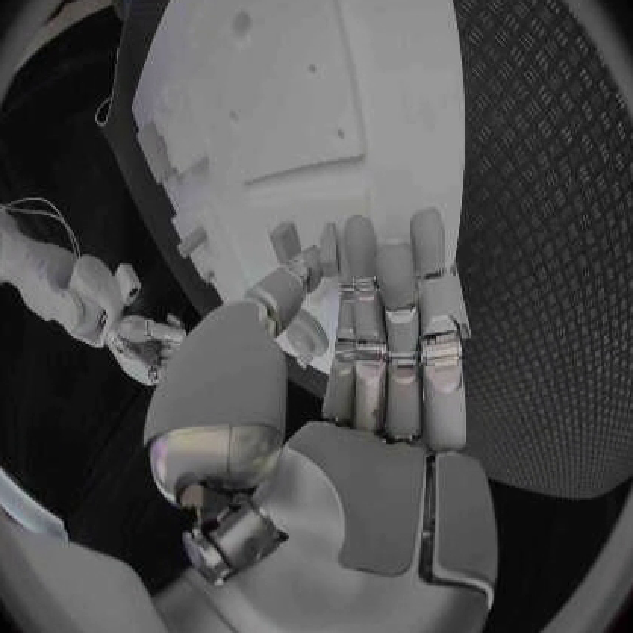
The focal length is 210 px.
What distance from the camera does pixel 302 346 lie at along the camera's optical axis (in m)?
0.25

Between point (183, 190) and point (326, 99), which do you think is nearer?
point (326, 99)

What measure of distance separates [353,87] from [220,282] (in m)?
0.29

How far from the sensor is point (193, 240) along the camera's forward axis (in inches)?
8.44

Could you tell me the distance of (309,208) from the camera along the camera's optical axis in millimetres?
130

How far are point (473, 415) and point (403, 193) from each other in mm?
210

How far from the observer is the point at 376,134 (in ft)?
0.29

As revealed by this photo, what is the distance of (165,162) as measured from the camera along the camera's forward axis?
0.587ft

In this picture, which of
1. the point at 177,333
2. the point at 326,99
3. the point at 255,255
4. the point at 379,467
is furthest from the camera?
the point at 177,333

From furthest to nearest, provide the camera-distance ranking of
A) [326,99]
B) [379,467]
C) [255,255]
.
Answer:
[255,255] > [326,99] > [379,467]

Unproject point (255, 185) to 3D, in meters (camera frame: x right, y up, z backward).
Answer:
(-0.052, 0.089, -0.156)

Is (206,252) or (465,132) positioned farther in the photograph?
(206,252)

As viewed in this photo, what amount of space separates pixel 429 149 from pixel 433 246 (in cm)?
4.2

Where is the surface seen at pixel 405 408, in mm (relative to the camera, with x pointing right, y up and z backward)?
(38, -32, -81)

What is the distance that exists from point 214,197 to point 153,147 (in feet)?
0.33

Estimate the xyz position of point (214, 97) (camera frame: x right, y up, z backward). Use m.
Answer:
(-0.080, 0.135, -0.112)

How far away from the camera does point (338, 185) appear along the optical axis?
119 mm

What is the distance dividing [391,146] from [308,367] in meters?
0.30

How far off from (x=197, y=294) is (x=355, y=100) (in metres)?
0.59

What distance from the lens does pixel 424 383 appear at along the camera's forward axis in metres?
0.08

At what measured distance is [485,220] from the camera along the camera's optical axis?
0.09m

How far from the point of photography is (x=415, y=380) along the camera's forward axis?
0.08 meters

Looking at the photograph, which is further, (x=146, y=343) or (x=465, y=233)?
(x=146, y=343)
